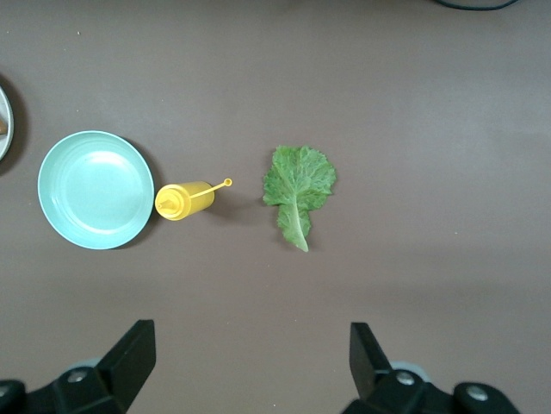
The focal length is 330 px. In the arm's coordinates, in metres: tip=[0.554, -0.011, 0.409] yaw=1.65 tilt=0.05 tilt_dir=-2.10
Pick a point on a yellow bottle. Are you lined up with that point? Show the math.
Yellow bottle: pixel (176, 200)
Spot straight below the gripper: (279, 224)
Gap right in the picture: about -0.125 m
Gap up in the picture: about 0.049 m
Picture right, in the arm's axes = (cos(yaw), sin(yaw)) = (cos(1.65), sin(1.65)) = (-0.079, 0.997)
Picture up, in the arm's axes = (-sin(yaw), cos(yaw)) = (-0.997, -0.079)
Move = gap right * picture right + gap up * picture up = -0.125 * (-0.079, 0.997) + 0.049 * (-0.997, -0.079) = (-0.039, -0.128) m
New position = tip + move = (0.554, -0.011) + (-0.039, -0.128) = (0.515, -0.139) m
Distance to move = sqrt((-0.039)^2 + (-0.128)^2) = 0.134 m
Lined up (within 0.02 m)? 0.134 >= 0.02, so no
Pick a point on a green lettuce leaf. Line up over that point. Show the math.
Green lettuce leaf: pixel (299, 180)
Spot straight below the gripper: (279, 224)
Gap right in the picture: about 0.034 m
Gap up in the picture: about 0.072 m
Picture right, in the arm's axes = (cos(yaw), sin(yaw)) = (cos(1.65), sin(1.65)) = (-0.079, 0.997)
Picture up, in the arm's axes = (-sin(yaw), cos(yaw)) = (-0.997, -0.079)
Move = gap right * picture right + gap up * picture up = 0.034 * (-0.079, 0.997) + 0.072 * (-0.997, -0.079) = (-0.074, 0.028) m
New position = tip + move = (0.554, -0.011) + (-0.074, 0.028) = (0.480, 0.017) m
Distance to move = sqrt((-0.074)^2 + 0.028^2) = 0.079 m
Lined up to begin with (within 0.02 m)? 0.079 >= 0.02, so no
